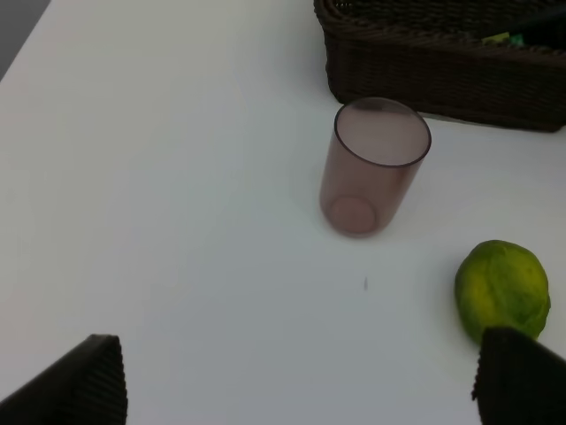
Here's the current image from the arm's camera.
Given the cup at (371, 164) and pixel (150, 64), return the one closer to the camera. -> The cup at (371, 164).
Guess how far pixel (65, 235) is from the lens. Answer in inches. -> Roughly 16.1 in.
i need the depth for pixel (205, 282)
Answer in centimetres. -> Roughly 39.6 cm.
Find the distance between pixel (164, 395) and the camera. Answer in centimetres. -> Roughly 34.6 cm.
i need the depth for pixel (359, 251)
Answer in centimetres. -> Roughly 42.8 cm.
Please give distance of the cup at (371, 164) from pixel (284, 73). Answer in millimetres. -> Roughly 228 mm.
